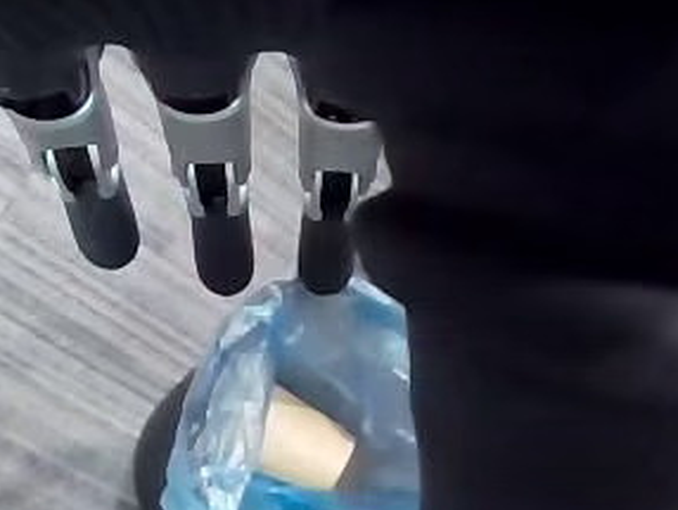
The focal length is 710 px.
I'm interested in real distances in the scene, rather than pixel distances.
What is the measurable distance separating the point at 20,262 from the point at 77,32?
538 millimetres

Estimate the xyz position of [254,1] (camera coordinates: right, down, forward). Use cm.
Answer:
(-0.8, -2.3, 7.1)

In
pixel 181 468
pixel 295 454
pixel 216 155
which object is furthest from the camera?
pixel 295 454

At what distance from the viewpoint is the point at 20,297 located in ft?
1.863

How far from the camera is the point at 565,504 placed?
62mm

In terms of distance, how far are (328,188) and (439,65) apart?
0.077 meters

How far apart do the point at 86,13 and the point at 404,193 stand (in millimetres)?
40

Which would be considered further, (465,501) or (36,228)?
(36,228)

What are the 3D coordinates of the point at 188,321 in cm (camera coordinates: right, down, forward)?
(-13.0, 5.9, 62.1)

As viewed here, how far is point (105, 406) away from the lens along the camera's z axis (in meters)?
0.572

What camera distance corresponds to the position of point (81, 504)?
545 millimetres

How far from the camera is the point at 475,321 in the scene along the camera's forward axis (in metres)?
0.060

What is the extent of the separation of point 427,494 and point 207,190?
0.311ft

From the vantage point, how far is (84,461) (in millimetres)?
554

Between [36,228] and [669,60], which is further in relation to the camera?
[36,228]

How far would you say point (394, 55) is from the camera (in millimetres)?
60

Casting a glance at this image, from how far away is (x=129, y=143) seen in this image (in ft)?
2.100

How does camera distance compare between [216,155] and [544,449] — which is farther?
[216,155]

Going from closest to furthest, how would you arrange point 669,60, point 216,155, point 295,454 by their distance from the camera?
point 669,60
point 216,155
point 295,454

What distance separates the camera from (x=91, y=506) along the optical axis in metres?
0.547

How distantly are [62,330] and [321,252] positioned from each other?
48.2cm

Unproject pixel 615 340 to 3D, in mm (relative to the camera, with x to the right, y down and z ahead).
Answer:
(21, 7, 54)
